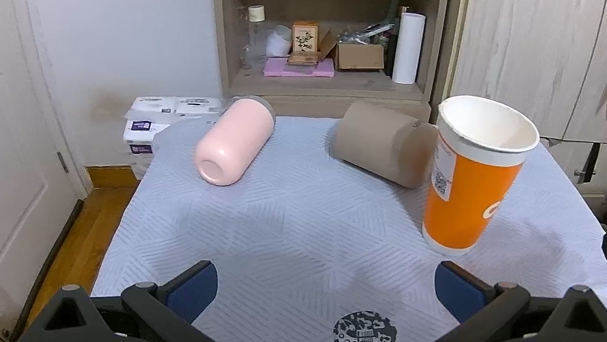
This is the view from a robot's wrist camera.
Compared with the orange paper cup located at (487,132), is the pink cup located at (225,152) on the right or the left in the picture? left
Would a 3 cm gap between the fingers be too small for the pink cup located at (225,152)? yes
